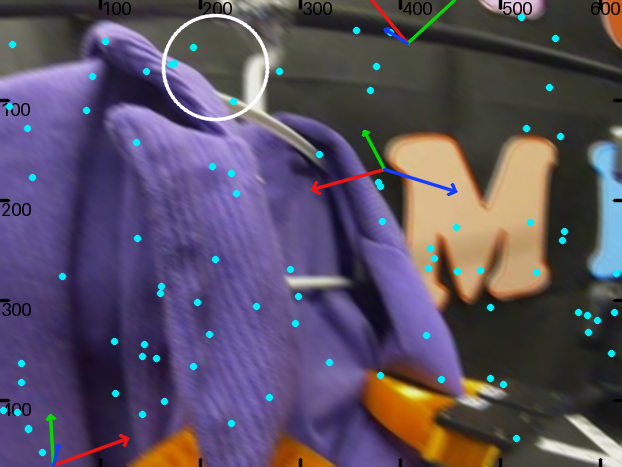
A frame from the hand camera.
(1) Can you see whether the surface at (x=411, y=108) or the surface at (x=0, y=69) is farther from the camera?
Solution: The more distant is the surface at (x=411, y=108).
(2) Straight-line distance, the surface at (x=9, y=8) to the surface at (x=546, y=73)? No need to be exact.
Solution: About 32 in, straight-line.
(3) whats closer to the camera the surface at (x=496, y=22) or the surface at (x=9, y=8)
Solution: The closer one is the surface at (x=9, y=8).
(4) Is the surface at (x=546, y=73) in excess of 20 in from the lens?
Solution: yes
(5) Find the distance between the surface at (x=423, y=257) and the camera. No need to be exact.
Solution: I'd estimate 26 in.
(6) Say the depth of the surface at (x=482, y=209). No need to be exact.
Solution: I'd say 27 in.
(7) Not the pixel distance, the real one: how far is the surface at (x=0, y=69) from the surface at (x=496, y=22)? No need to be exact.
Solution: About 31 in apart.
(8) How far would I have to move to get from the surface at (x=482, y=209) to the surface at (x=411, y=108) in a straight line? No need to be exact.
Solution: Best guess: 8 in.
